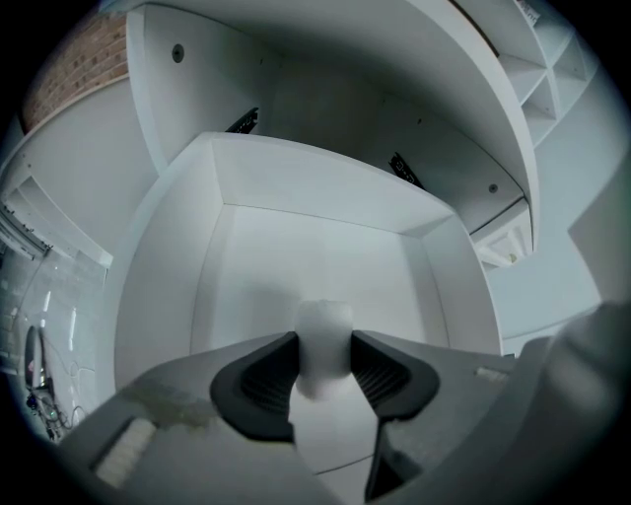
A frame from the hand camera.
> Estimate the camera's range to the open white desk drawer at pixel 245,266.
12.8 centimetres
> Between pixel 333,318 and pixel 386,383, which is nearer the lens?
pixel 386,383
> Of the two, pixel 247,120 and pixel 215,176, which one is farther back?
pixel 247,120
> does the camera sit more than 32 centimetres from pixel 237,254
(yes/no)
no
